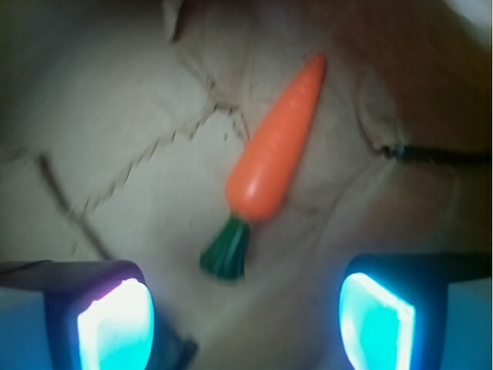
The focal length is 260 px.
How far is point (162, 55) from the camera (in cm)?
14.9
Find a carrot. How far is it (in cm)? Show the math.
Position in the image: (275, 159)
Edge pixels: (213, 274), (323, 55)
Span in pixels = √((323 - 213)² + (274 - 55)²) = 245 px
Physical span ≈ 13.5 cm
Distance from the camera = focal length · physical span / span in pixels = 260 · 13.5 / 245 = 14.3 cm
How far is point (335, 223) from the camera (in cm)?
14.8
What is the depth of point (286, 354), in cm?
14.0
